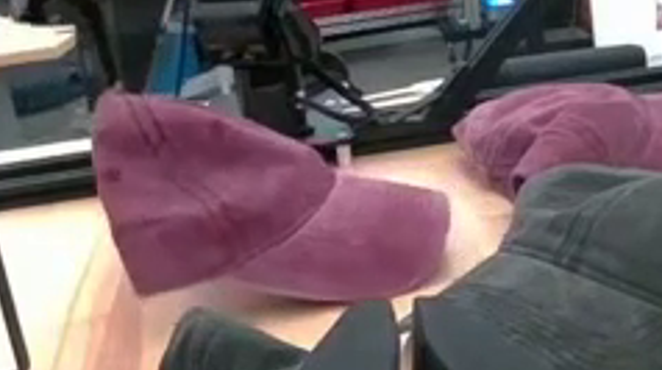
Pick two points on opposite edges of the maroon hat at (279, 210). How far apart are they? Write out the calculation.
Real size ≈ 20.7 cm
Edges: (98, 189), (446, 230)
Size in the image = √((446 − 98)² + (230 − 189)²) = 350 px
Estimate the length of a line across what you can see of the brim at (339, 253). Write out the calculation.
Real size ≈ 8.0 cm
Edges: (330, 302), (354, 176)
Size in the image = √((354 − 330)² + (302 − 176)²) = 128 px
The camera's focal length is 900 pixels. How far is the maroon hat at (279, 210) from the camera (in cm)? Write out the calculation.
Depth = focal length × real size / size in the image = 900 × 20.7 / 350 = 53.2 cm
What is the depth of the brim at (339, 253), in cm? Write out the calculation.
Depth = focal length × real size / size in the image = 900 × 8.0 / 128 = 56.2 cm
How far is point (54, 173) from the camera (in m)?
0.792
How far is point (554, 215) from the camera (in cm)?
44.6
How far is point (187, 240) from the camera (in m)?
0.514
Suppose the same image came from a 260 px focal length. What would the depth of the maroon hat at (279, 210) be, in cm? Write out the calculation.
Depth = focal length × real size / size in the image = 260 × 20.7 / 350 = 15.4 cm
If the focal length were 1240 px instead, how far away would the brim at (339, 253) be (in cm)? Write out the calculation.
Depth = focal length × real size / size in the image = 1240 × 8.0 / 128 = 77.5 cm
